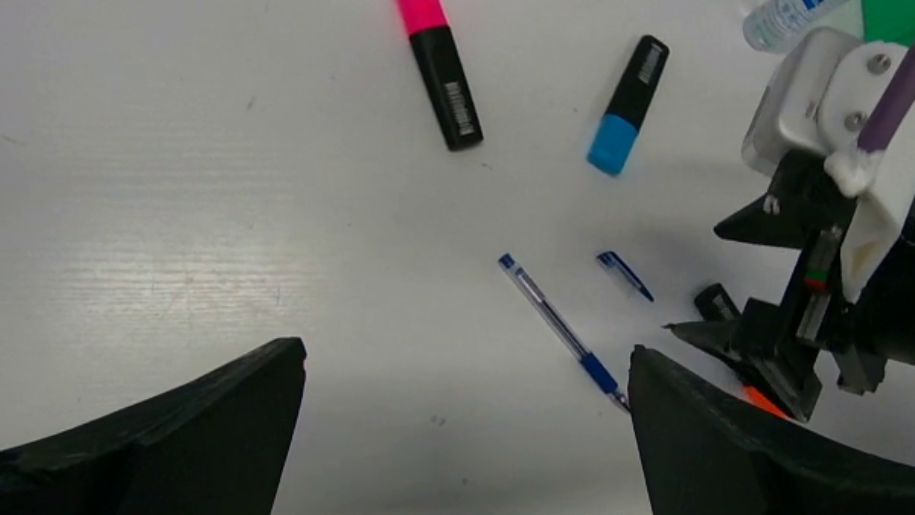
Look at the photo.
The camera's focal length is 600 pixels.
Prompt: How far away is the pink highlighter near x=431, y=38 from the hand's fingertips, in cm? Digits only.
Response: 26.9

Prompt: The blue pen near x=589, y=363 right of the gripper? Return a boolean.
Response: true

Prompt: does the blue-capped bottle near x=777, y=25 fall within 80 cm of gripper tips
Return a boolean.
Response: true

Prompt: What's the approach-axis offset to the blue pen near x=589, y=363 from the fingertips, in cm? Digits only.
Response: 12.6

